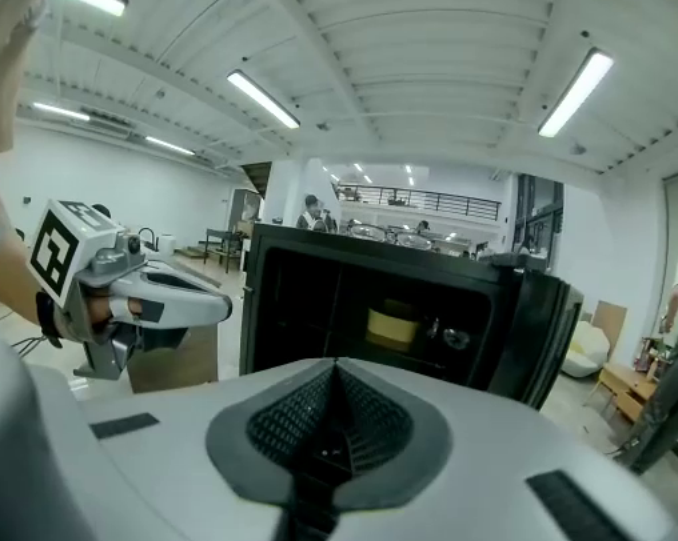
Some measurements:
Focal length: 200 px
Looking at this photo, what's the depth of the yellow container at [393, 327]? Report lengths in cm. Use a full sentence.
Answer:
From where the picture was taken, the yellow container at [393, 327] is about 37.6 cm away.
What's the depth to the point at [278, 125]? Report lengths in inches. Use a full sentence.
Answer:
The point at [278, 125] is at a depth of 105.2 in.
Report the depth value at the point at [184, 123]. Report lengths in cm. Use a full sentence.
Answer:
The z-distance from the camera to the point at [184, 123] is 258.3 cm.
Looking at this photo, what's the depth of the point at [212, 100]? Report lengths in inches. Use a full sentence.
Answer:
From where the picture was taken, the point at [212, 100] is about 77.4 in away.
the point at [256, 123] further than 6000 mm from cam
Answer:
no
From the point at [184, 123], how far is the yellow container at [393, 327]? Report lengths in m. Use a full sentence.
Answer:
The estimated distance from the yellow container at [393, 327] to the point at [184, 123] is 4.559 m.
